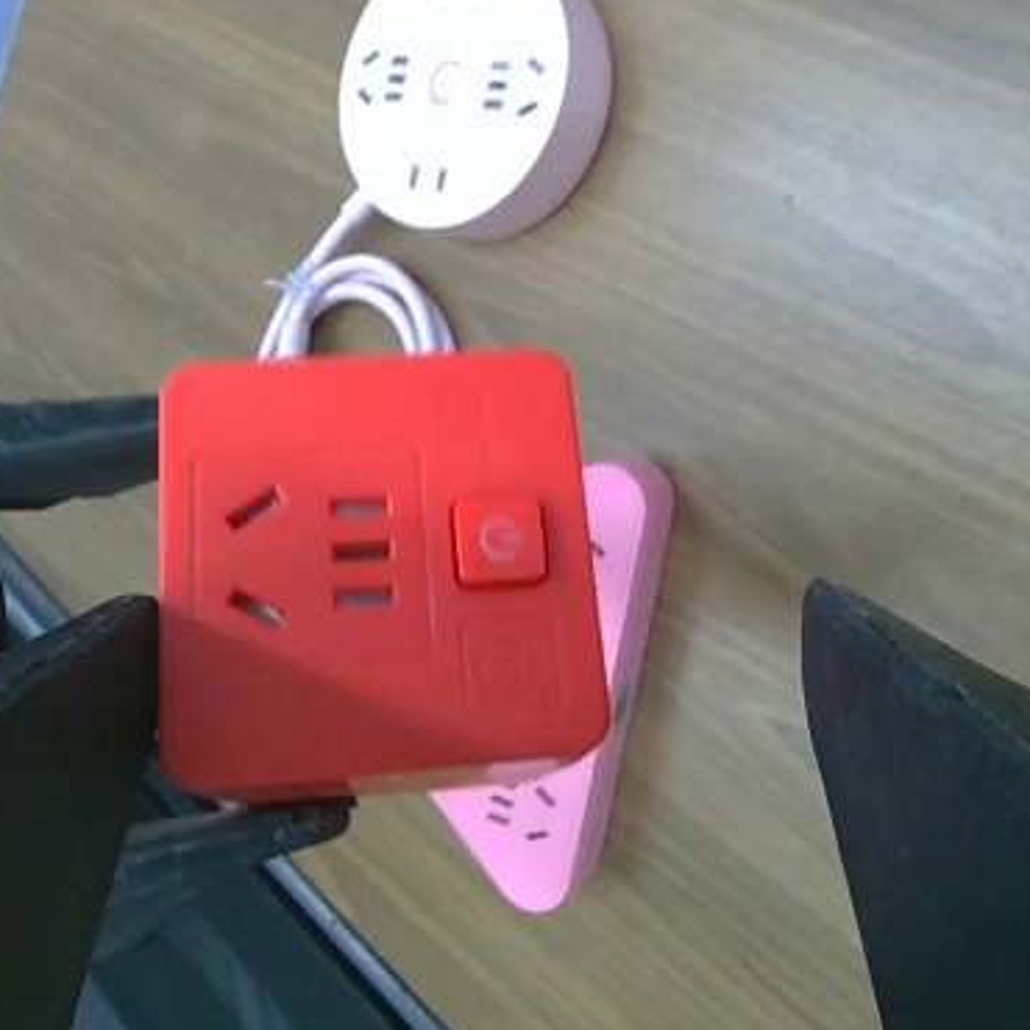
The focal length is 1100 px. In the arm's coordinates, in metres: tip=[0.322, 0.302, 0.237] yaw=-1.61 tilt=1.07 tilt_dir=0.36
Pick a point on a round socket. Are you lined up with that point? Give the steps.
Round socket: pixel (474, 82)
Spot straight below the gripper: (481, 612)
Gap right in the picture ≈ -0.128 m
Gap up in the picture ≈ 0.164 m
Picture right, in the arm's axes = (cos(yaw), sin(yaw)) = (cos(-1.61), sin(-1.61)) = (-0.039, -0.999)
Picture up, in the arm's axes = (-sin(yaw), cos(yaw)) = (0.999, -0.039)
Move = gap right * picture right + gap up * picture up = -0.128 * (-0.039, -0.999) + 0.164 * (0.999, -0.039) = (0.169, 0.121) m
New position = tip + move = (0.322, 0.302) + (0.169, 0.121) = (0.491, 0.423) m
Distance to move = sqrt(0.169^2 + 0.121^2) = 0.208 m
Lined up (within 0.02 m)? 0.208 >= 0.02, so no
